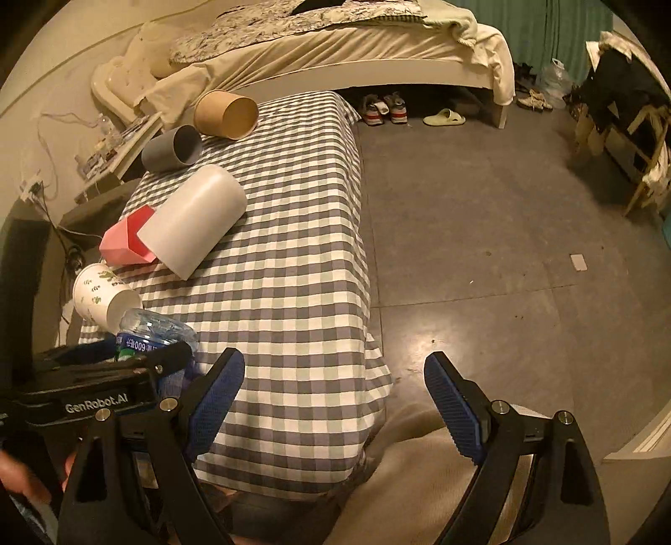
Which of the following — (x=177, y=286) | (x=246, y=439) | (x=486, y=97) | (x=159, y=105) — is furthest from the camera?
(x=486, y=97)

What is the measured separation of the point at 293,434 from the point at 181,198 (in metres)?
0.21

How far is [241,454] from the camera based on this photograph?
149 mm

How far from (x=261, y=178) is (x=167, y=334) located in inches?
8.01

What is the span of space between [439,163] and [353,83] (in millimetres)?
535

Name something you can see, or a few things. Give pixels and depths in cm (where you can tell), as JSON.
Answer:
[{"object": "grey floor", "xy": [482, 234], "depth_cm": 76.2}, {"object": "grey-and-white checked tablecloth", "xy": [293, 234], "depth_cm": 23.0}, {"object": "bed", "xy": [336, 45]}]

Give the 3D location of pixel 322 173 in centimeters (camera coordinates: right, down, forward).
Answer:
(-1.4, -11.7, 26.2)

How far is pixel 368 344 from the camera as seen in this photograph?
7.94 inches

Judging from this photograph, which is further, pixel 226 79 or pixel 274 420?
pixel 226 79

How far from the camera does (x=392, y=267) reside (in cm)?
76.8

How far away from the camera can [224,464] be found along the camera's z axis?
0.477 feet

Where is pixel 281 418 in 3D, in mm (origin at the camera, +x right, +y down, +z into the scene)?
(-37, 95, 159)

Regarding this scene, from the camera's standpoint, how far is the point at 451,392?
0.08 metres

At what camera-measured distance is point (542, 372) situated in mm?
528

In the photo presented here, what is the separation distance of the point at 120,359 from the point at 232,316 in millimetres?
101

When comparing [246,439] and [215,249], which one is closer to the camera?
[246,439]

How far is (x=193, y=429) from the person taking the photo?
0.06 m

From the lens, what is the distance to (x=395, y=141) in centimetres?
105.6
